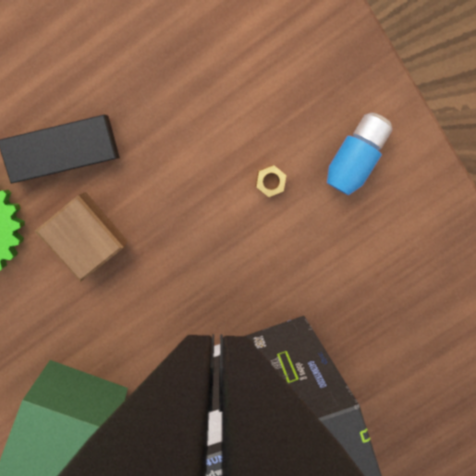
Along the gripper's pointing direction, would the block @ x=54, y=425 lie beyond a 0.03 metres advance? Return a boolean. True
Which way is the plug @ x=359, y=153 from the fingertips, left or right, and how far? Maybe 0.062 metres right.
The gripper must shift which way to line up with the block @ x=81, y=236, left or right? It's left for the block @ x=81, y=236.
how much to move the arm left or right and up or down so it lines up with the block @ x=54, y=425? 0.071 metres left and 0.062 metres down, then it's aligned.
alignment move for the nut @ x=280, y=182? Jog 0.029 metres right and 0.040 metres up.
